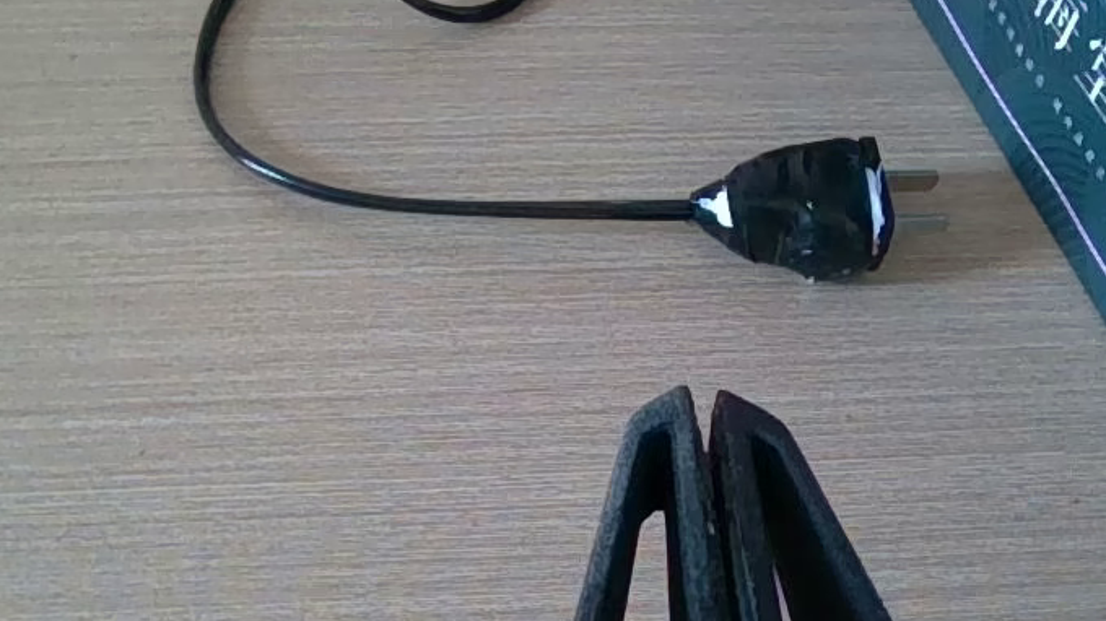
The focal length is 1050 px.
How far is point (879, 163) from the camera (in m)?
0.259
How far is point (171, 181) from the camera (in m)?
0.269
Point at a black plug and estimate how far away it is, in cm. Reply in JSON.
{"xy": [796, 208], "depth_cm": 25.3}
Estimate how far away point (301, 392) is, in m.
0.247
